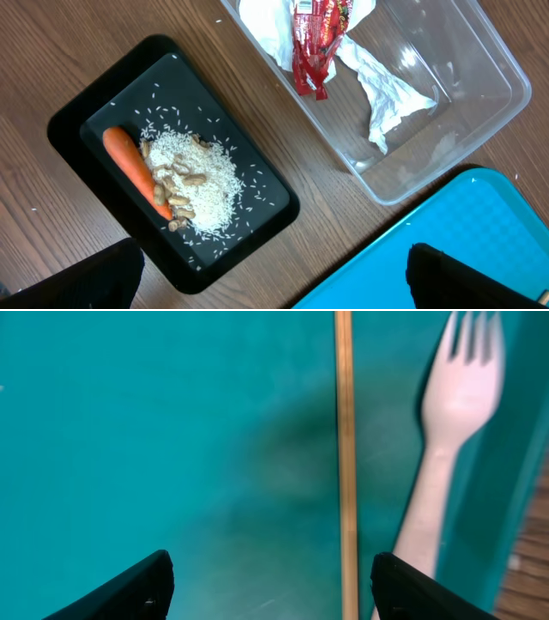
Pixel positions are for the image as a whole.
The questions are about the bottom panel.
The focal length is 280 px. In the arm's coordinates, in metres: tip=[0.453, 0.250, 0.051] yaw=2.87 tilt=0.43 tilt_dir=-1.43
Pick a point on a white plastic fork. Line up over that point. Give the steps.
White plastic fork: at (446, 422)
Where the gripper would land: (289, 529)
Gap right in the picture ≈ 0.068 m
Gap up in the picture ≈ 0.051 m
Picture right, in the arm's axes = (cos(yaw), sin(yaw)) = (cos(2.87), sin(2.87)) = (-0.963, 0.268)
Picture up, in the arm's axes = (-sin(yaw), cos(yaw)) = (-0.268, -0.963)
Move = gap right * picture right + gap up * picture up = 0.068 * (-0.963, 0.268) + 0.051 * (-0.268, -0.963) = (-0.079, -0.031) m
Goal = tip + move = (0.453, 0.250) + (-0.079, -0.031) = (0.374, 0.219) m
Distance to move = sqrt((-0.079)^2 + (-0.031)^2) = 0.085 m
Lined up before the move (within 0.02 m)? 0.085 >= 0.02, so no
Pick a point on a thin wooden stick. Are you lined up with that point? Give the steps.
Thin wooden stick: at (344, 440)
Where the gripper would land: (289, 529)
Gap right in the picture ≈ 0.026 m
Gap up in the picture ≈ 0.045 m
Picture right, in the arm's axes = (cos(yaw), sin(yaw)) = (cos(2.87), sin(2.87)) = (-0.963, 0.268)
Picture up, in the arm's axes = (-sin(yaw), cos(yaw)) = (-0.268, -0.963)
Move = gap right * picture right + gap up * picture up = 0.026 * (-0.963, 0.268) + 0.045 * (-0.268, -0.963) = (-0.037, -0.036) m
Goal = tip + move = (0.453, 0.250) + (-0.037, -0.036) = (0.416, 0.214) m
Distance to move = sqrt((-0.037)^2 + (-0.036)^2) = 0.052 m
Lined up (within 0.02 m)? 0.052 >= 0.02, so no
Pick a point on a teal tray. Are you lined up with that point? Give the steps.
Teal tray: at (128, 413)
Where the gripper would land: (289, 529)
Gap right in the picture ≈ -0.094 m
Gap up in the picture ≈ 0.061 m
Picture right, in the arm's axes = (cos(yaw), sin(yaw)) = (cos(2.87), sin(2.87)) = (-0.963, 0.268)
Picture up, in the arm's axes = (-sin(yaw), cos(yaw)) = (-0.268, -0.963)
Move = gap right * picture right + gap up * picture up = -0.094 * (-0.963, 0.268) + 0.061 * (-0.268, -0.963) = (0.074, -0.084) m
Goal = tip + move = (0.453, 0.250) + (0.074, -0.084) = (0.527, 0.166) m
Distance to move = sqrt(0.074^2 + (-0.084)^2) = 0.112 m
Lined up (within 0.02 m)? 0.112 >= 0.02, so no
